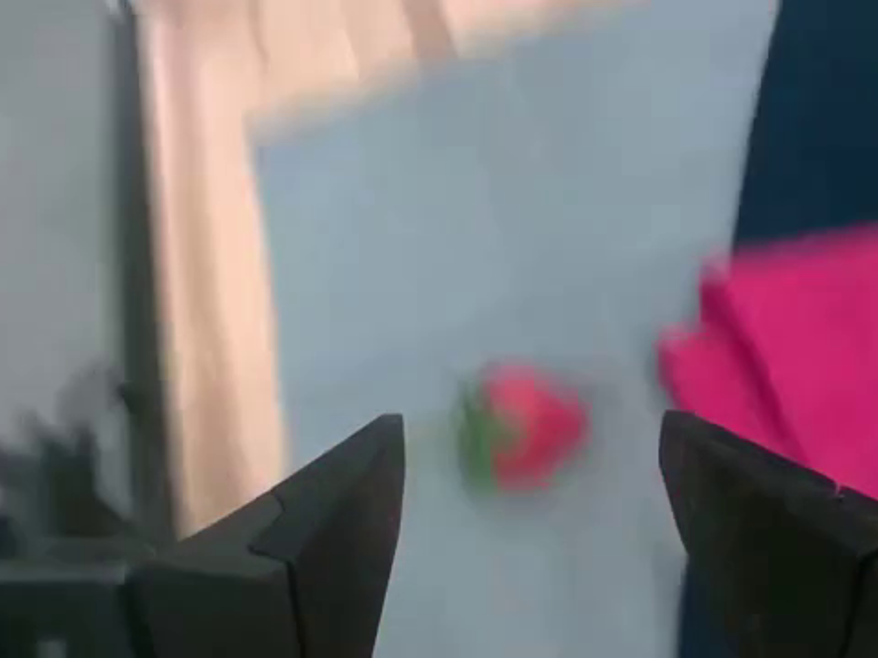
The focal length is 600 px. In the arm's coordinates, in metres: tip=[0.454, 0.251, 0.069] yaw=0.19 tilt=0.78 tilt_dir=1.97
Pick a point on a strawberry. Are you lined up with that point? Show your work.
Strawberry: pixel (520, 426)
Spot straight below the gripper: (564, 492)
Offset right in the picture ≈ -0.012 m
Offset up in the picture ≈ 0.019 m
Picture right, in the arm's axes = (cos(yaw), sin(yaw)) = (cos(0.19), sin(0.19)) = (0.982, 0.189)
Picture up, in the arm's axes = (-sin(yaw), cos(yaw)) = (-0.189, 0.982)
Move = offset right × picture right + offset up × picture up = -0.012 × (0.982, 0.189) + 0.019 × (-0.189, 0.982) = (-0.015, 0.016) m
New position = tip + move = (0.454, 0.251) + (-0.015, 0.016) = (0.439, 0.267) m
Distance to move = √((-0.015)² + 0.016²) = 0.022 m
Lined up (within 0.02 m)? 0.022 ≥ 0.02, so no
